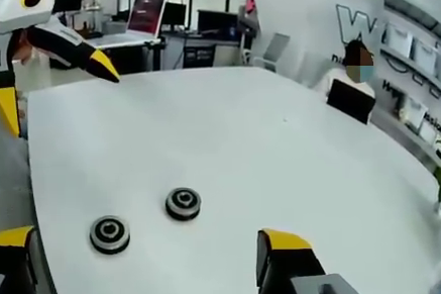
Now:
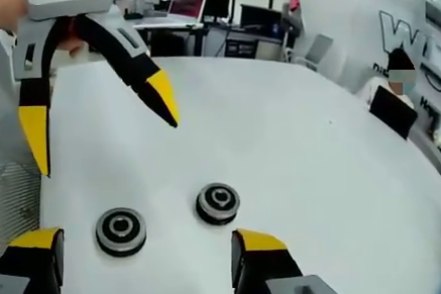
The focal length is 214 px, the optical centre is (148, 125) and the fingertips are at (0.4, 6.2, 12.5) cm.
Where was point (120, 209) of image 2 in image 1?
[107, 217]
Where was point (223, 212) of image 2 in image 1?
[188, 210]
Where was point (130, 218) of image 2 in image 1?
[116, 223]
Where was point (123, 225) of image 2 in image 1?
[111, 229]
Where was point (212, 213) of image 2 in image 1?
[179, 212]
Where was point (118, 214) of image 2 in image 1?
[106, 221]
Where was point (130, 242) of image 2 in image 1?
[118, 241]
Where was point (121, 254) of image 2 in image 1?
[112, 251]
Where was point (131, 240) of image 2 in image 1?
[119, 240]
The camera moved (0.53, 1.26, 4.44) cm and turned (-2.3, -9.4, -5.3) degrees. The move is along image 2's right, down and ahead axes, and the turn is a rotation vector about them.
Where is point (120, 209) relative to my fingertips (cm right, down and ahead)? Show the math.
Same point in image 1: (107, 217)
Lens distortion: too large to triangulate
Estimated depth ~ 17.8 cm
Right of the camera ~ -2.5 cm
Down from the camera ~ 7.5 cm
From the fingertips = (right, down, depth) - fingertips = (-2.5, 7.5, 17.8) - (0.4, 6.2, 12.5) = (-2.9, 1.3, 5.3) cm
Between the fingers? no
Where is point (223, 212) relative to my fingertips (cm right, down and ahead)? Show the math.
Same point in image 1: (188, 210)
Lens distortion: too large to triangulate
Estimated depth ~ 17.3 cm
Right of the camera ~ 6.8 cm
Down from the camera ~ 7.9 cm
From the fingertips = (right, down, depth) - fingertips = (6.8, 7.9, 17.3) - (0.4, 6.2, 12.5) = (6.4, 1.7, 4.8) cm
Between the fingers? no
